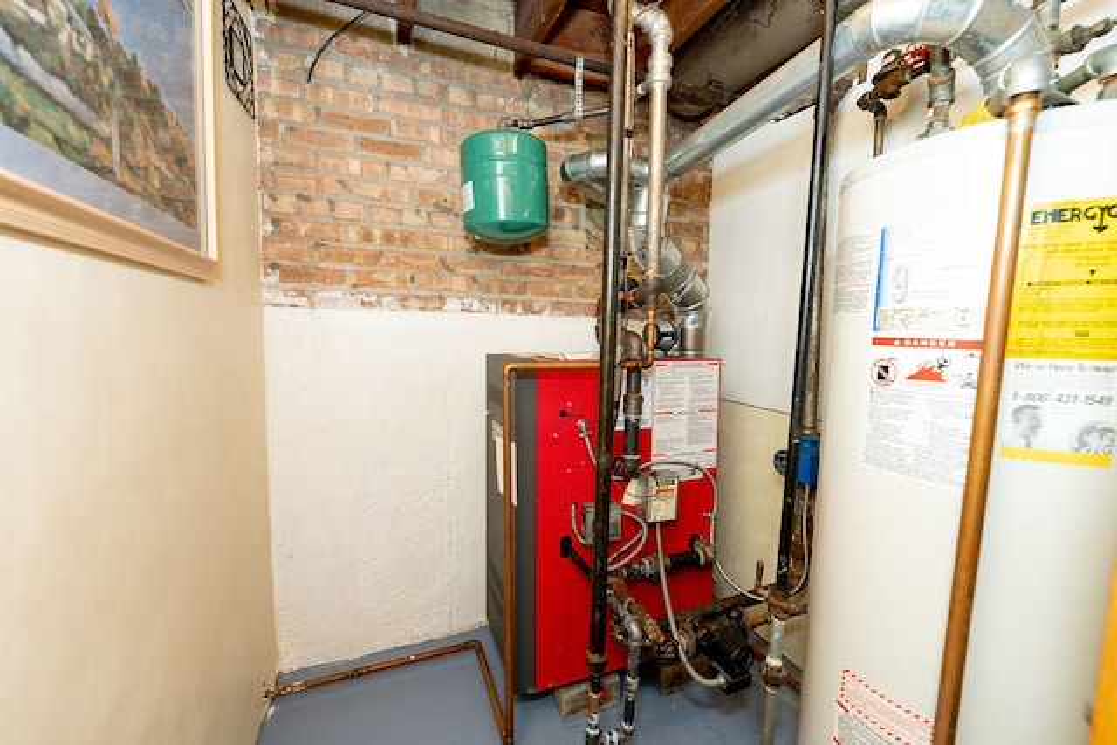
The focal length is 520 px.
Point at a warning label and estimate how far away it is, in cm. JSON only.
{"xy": [925, 349], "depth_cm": 85.1}
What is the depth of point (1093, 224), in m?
0.74
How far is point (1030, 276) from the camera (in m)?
0.77
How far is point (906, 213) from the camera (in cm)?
86.3
